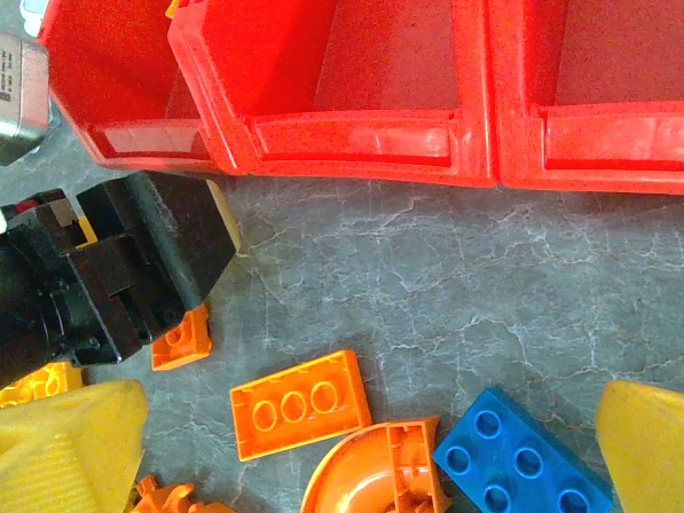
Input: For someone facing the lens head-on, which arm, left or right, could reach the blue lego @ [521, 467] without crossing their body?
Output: Left
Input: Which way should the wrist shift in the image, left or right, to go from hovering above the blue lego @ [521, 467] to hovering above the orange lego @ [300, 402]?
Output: Left
